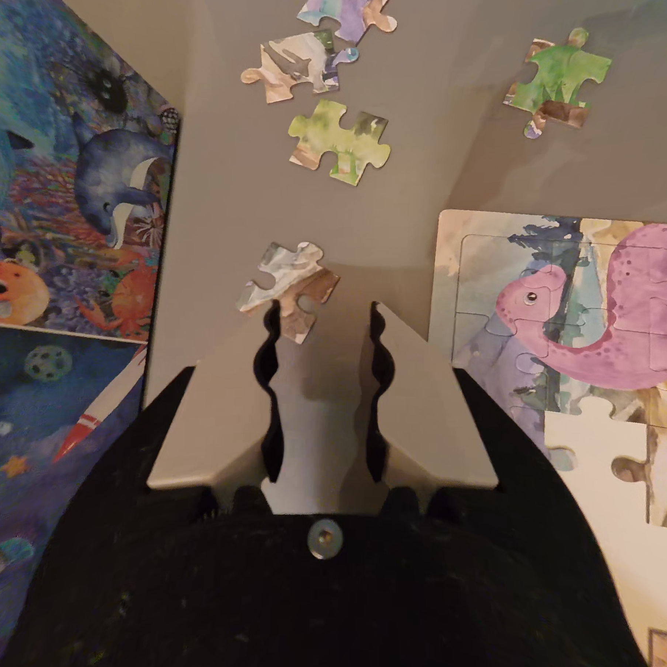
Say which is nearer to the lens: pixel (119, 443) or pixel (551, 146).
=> Pixel (119, 443).
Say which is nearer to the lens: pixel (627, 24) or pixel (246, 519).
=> Pixel (246, 519).
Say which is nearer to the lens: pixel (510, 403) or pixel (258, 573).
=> Pixel (258, 573).
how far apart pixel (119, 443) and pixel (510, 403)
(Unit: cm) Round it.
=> 17 cm.
